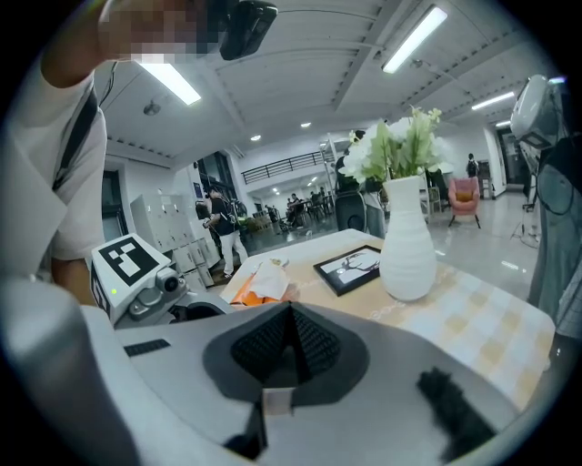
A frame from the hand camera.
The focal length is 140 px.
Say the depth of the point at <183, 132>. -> 1747 millimetres
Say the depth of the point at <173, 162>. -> 2333 millimetres
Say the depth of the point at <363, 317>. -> 197 millimetres
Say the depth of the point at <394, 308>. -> 185 millimetres
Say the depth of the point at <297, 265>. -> 473 millimetres
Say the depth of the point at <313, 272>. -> 397 millimetres
